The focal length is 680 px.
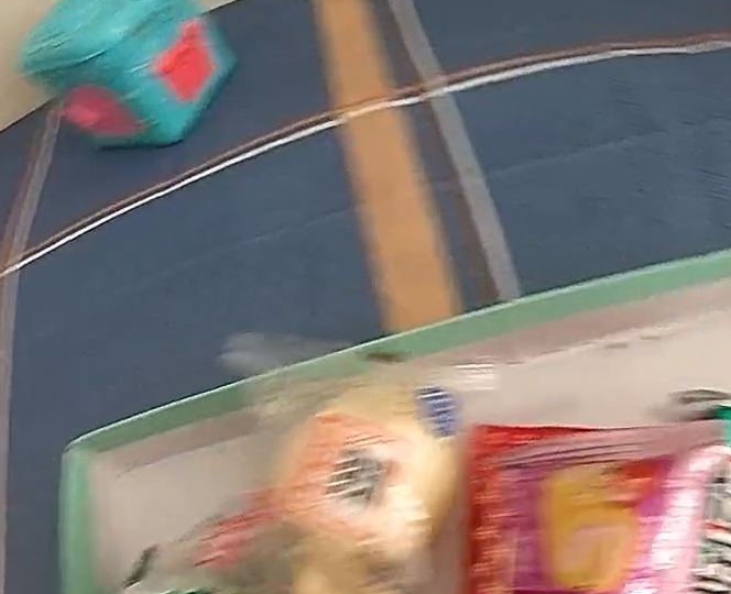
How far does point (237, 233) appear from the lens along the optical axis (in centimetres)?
30.1

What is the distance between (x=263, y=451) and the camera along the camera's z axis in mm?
240

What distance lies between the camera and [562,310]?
8.48 inches

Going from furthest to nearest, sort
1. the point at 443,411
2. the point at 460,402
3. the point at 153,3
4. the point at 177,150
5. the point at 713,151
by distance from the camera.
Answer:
the point at 177,150
the point at 153,3
the point at 713,151
the point at 460,402
the point at 443,411

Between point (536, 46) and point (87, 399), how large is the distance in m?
0.27

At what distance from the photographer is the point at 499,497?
170 mm

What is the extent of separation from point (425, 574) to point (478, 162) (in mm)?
177

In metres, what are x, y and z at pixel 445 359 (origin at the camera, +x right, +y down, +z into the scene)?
(0.027, 0.021, 0.225)

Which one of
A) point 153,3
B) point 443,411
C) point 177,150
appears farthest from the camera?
point 177,150

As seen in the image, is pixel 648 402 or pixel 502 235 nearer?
pixel 648 402

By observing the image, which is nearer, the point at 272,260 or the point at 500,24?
the point at 272,260

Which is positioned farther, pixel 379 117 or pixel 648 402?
pixel 379 117

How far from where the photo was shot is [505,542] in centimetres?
15.9

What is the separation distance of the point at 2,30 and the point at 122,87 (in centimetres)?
16.7

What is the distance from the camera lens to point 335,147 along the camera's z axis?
310mm

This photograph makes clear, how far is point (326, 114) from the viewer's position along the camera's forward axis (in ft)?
1.07

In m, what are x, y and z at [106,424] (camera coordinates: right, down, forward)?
(-0.111, 0.051, 0.270)

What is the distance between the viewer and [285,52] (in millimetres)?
375

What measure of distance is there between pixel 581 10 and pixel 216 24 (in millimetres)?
230

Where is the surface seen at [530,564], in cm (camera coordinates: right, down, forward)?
(4.0, 6.3, 14.9)

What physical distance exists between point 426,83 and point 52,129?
25.9 cm

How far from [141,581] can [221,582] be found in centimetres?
4.8

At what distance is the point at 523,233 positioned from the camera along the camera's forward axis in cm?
26.1
